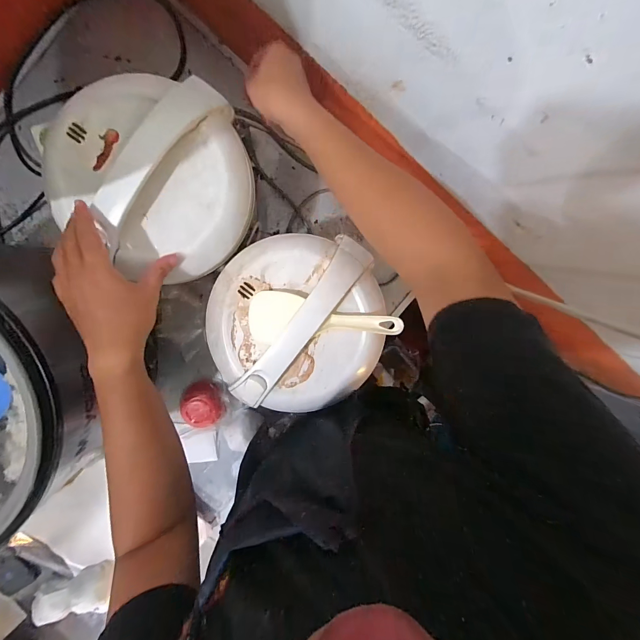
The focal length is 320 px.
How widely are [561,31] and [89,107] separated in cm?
45.4

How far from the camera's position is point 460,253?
31.2 cm

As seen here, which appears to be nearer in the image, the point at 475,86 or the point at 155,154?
the point at 475,86

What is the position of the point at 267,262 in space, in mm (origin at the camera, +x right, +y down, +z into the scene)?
(-70, -75, 419)

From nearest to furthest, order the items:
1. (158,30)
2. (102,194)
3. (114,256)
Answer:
(102,194)
(114,256)
(158,30)

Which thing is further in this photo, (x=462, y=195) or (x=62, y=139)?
(x=462, y=195)

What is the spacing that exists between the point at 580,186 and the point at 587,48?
12.4cm

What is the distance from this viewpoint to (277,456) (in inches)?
19.86

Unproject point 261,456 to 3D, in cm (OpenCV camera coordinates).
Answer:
(-9.3, 21.7, 50.6)

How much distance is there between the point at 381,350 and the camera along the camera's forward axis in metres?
0.458

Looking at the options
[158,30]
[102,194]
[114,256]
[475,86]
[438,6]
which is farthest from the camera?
[158,30]

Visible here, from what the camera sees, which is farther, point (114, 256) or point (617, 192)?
point (114, 256)

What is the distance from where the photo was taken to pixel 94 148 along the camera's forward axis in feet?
1.238

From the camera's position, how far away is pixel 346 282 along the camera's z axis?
401 millimetres

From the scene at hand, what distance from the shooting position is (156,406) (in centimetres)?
38.5

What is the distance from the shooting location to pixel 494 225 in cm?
46.2

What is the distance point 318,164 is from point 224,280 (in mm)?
186

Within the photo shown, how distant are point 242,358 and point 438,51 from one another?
392 millimetres

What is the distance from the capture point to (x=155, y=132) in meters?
0.353

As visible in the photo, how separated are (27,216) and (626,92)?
33.64 inches

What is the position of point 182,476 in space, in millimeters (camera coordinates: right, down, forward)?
(-177, 201, 410)

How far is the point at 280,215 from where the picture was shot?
63.0 centimetres

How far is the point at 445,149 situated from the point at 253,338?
34.7 centimetres
